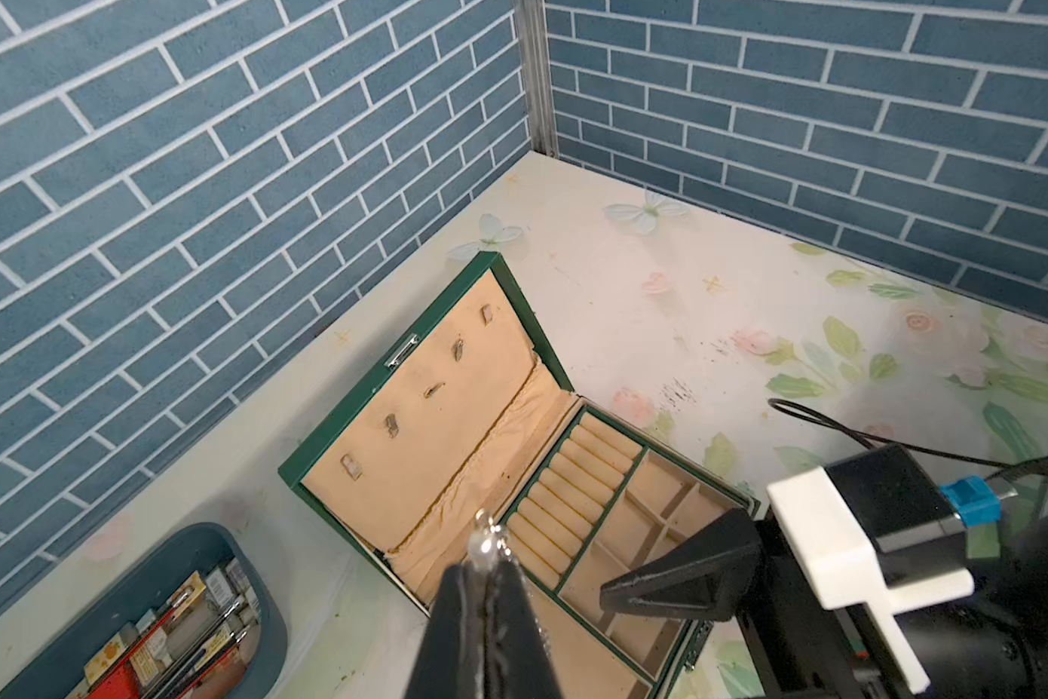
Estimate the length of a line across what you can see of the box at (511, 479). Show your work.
True size ≈ 31.4 cm
Opposite edges: (381, 359), (697, 651)
Apparent size = √((697 − 381)² + (651 − 359)²) = 430 px
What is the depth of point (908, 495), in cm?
16.0
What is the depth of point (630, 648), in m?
0.372
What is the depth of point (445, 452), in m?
0.427
